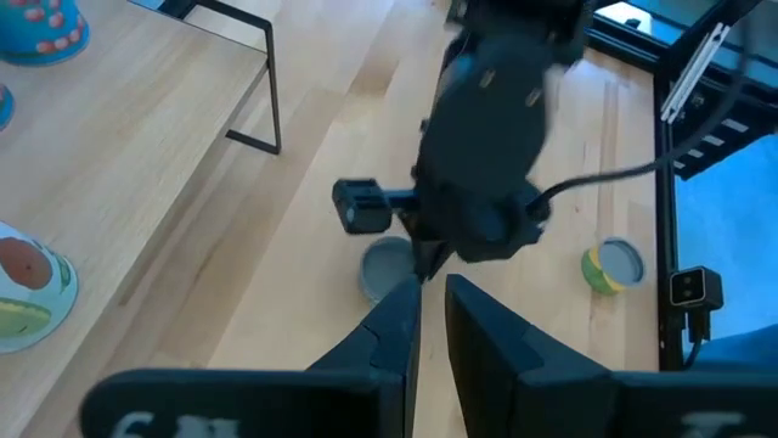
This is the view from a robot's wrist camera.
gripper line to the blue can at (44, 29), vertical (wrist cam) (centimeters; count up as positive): +9
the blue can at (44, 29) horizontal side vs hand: left
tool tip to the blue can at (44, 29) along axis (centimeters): 21
